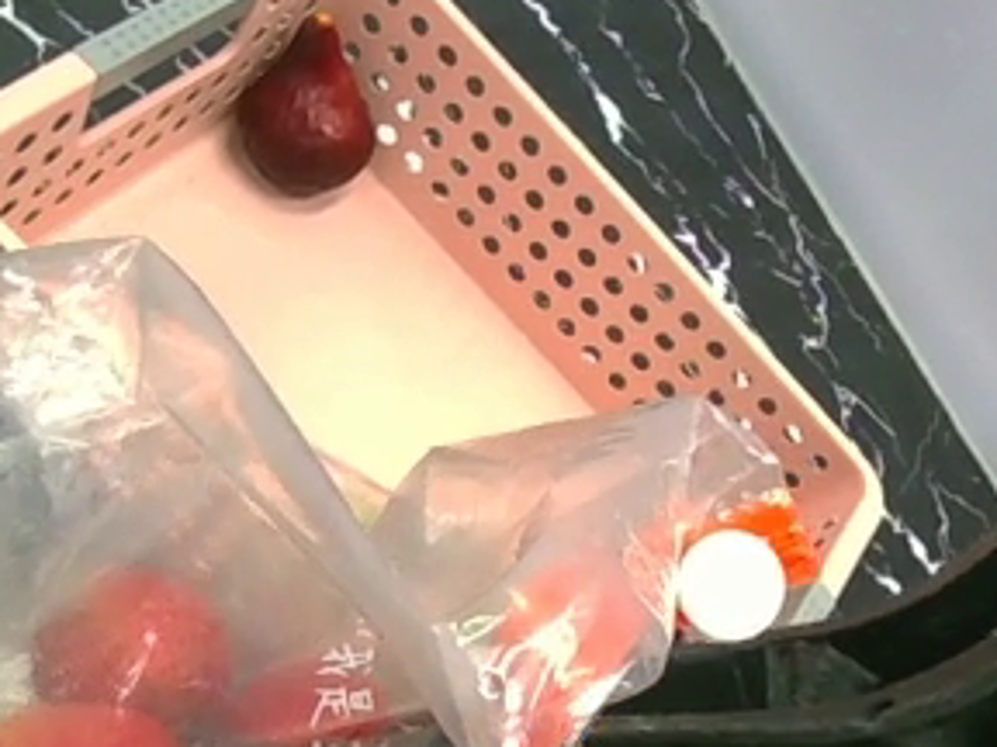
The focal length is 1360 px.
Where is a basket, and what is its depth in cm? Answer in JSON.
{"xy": [479, 288], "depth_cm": 55.6}
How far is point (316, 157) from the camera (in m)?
0.498
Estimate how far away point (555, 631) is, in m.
0.128
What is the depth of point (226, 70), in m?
0.475
